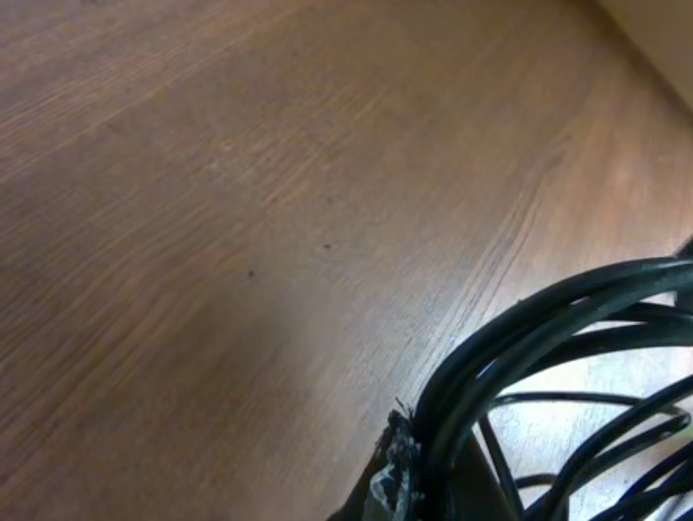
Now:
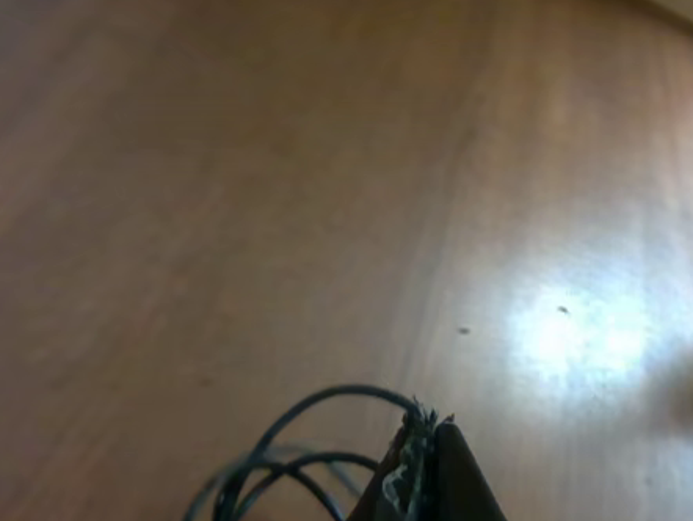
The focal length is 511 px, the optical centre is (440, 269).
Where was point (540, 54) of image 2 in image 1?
[619, 126]
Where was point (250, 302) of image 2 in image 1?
[372, 203]
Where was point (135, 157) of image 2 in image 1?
[316, 57]
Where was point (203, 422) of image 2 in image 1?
[317, 275]
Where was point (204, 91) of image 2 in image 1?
[376, 35]
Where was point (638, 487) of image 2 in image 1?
[618, 483]
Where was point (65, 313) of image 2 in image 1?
[238, 145]
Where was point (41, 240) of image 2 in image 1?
[235, 84]
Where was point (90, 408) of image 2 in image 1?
[238, 224]
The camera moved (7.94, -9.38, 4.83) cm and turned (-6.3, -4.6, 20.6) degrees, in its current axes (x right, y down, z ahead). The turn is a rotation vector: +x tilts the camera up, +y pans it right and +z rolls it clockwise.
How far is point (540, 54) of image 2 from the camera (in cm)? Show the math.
Same point in image 1: (619, 126)
Lens distortion: small
With the camera's turn undone = (619, 126) rotated by (6.3, 4.6, -20.6) degrees = (597, -7)
Disparity in y = -7 - 54 = -61 px
Pixels from centre = -7 - 269 = -276 px
Depth = (focal length * move down - pixels from centre * move ahead) / disparity = (511 * (-9.38) - (-276) * 4.83) / (-61) = (-4793.18 - (-1333.08)) / (-61) = -3460.1 / (-61) = 56.7 cm
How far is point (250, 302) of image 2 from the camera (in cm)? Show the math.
Same point in image 1: (372, 203)
Lens distortion: small
With the camera's turn undone = (372, 203) rotated by (6.3, 4.6, -20.6) degrees = (383, 168)
Disparity in y = 168 - 302 = -134 px
Pixels from centre = 168 - 269 = -101 px
Depth = (focal length * move down - pixels from centre * move ahead) / disparity = (511 * (-9.38) - (-101) * 4.83) / (-134) = (-4793.18 - (-487.83)) / (-134) = -4305.35 / (-134) = 32.1 cm
